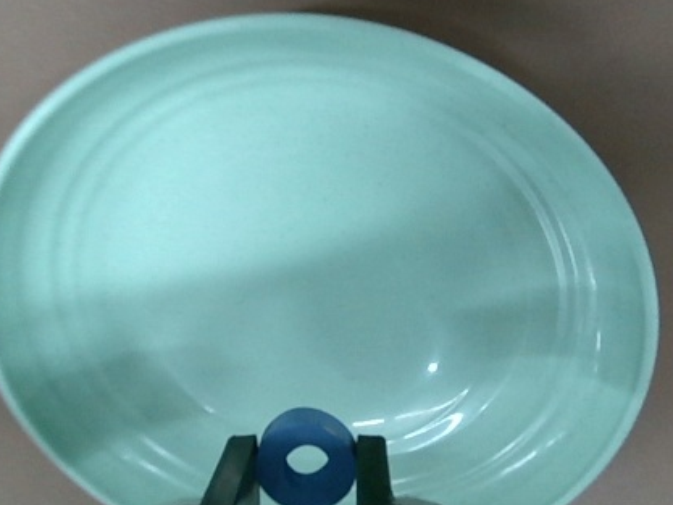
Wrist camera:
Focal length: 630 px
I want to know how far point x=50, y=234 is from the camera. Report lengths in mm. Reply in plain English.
187 millimeters.

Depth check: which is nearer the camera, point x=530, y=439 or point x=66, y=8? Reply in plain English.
Point x=66, y=8 is closer to the camera.

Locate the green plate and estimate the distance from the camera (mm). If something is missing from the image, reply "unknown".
x=307, y=197, 182 millimeters

